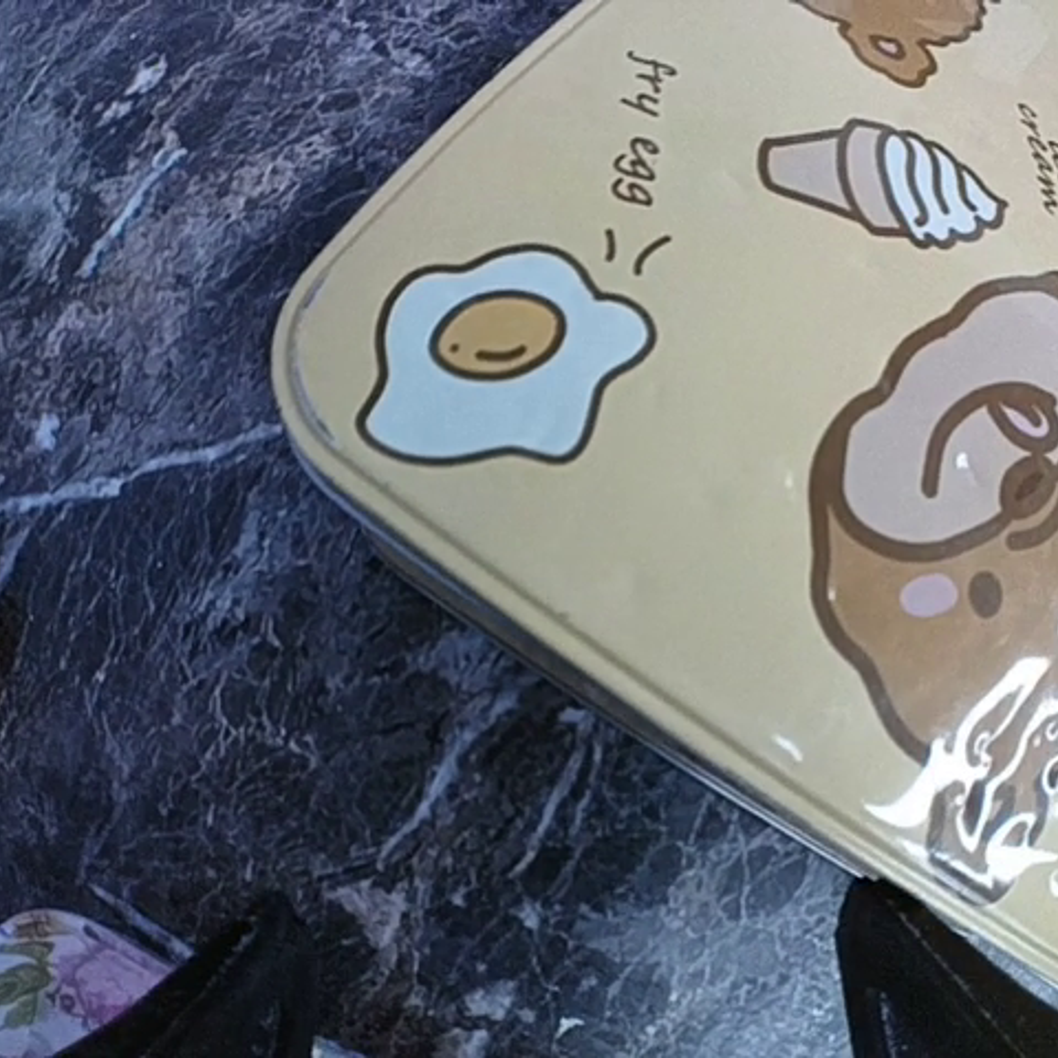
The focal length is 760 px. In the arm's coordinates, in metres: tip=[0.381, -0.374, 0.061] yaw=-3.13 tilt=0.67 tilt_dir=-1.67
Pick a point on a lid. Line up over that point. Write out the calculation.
Lid: at (810, 362)
Going straight down, the gripper lands at: (560, 872)
Offset right in the picture ~ 0.028 m
Offset up in the picture ~ 0.072 m
Picture right, in the arm's axes = (cos(yaw), sin(yaw)) = (cos(-3.13), sin(-3.13)) = (-1.000, -0.012)
Picture up, in the arm's axes = (-sin(yaw), cos(yaw)) = (0.012, -1.000)
Move = offset right * picture right + offset up * picture up = 0.028 * (-1.000, -0.012) + 0.072 * (0.012, -1.000) = (-0.027, -0.072) m
Target = tip + move = (0.381, -0.374) + (-0.027, -0.072) = (0.354, -0.446) m
Distance to move = sqrt((-0.027)**2 + (-0.072)**2) = 0.077 m
Lined up to begin with (within 0.02 m)? 0.077 >= 0.02, so no
